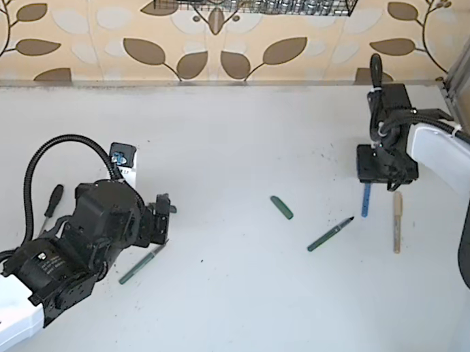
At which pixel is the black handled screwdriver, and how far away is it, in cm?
(50, 209), 99.8 cm
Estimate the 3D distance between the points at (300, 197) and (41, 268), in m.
0.602
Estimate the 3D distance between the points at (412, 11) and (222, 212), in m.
0.608
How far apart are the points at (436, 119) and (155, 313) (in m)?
0.594
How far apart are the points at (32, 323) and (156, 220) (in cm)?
23.8
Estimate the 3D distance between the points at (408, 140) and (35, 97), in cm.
86.1
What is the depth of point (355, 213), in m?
0.992
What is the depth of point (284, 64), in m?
1.231
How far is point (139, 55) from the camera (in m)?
1.201
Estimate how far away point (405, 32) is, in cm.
113.2
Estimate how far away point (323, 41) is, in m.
1.163
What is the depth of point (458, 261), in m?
0.582
